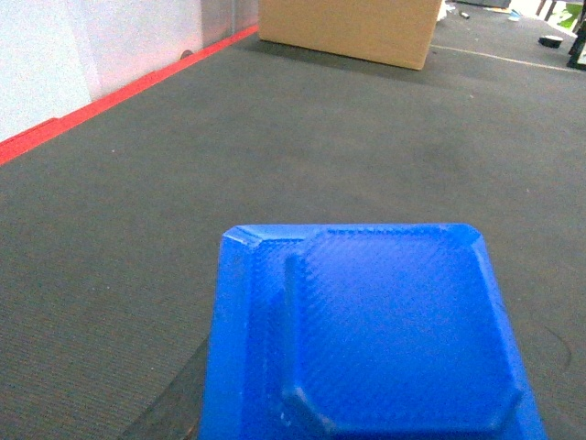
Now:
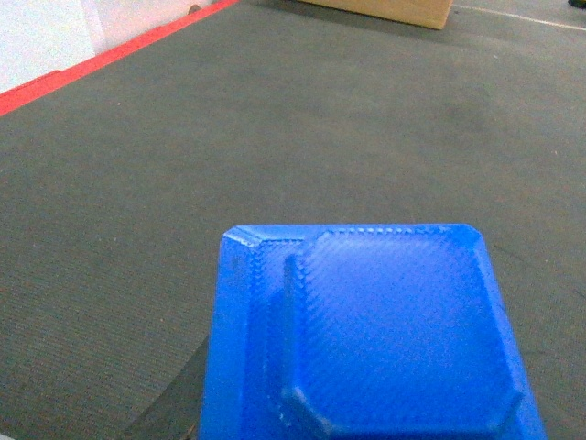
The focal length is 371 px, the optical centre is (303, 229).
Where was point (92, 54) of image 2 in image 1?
[89, 100]
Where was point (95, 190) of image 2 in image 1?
[90, 238]
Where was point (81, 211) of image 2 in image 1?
[76, 260]
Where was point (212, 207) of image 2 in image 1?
[202, 253]
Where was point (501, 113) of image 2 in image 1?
[476, 152]
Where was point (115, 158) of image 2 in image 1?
[109, 205]
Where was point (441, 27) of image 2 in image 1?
[420, 67]
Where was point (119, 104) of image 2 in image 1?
[113, 150]
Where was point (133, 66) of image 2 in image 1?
[127, 112]
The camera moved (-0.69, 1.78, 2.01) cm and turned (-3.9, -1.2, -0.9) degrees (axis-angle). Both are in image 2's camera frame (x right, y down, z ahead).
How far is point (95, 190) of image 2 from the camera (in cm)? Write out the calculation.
Same point in image 1: (90, 238)
Lens distortion: small
Corrected for the turn = (90, 238) rotated by (3.9, 1.2, 0.9) degrees = (100, 210)
Parallax in y = 210 - 190 = 20 px
Pixels from centre = 210 - 229 = -19 px
Depth = (focal length * move down - pixels from centre * move ahead) / parallax = (371 * 1.78 - (-19) * 2.01) / 20 = (660.38 - (-38.19)) / 20 = 698.57 / 20 = 34.9 cm
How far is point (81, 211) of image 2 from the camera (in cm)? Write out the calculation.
Same point in image 1: (76, 260)
Lens distortion: small
Corrected for the turn = (76, 260) rotated by (3.9, 1.2, 0.9) degrees = (87, 231)
Parallax in y = 231 - 211 = 20 px
Pixels from centre = 231 - 229 = 2 px
Depth = (focal length * move down - pixels from centre * move ahead) / parallax = (371 * 1.78 - 2 * 2.01) / 20 = (660.38 - 4.02) / 20 = 656.36 / 20 = 32.8 cm
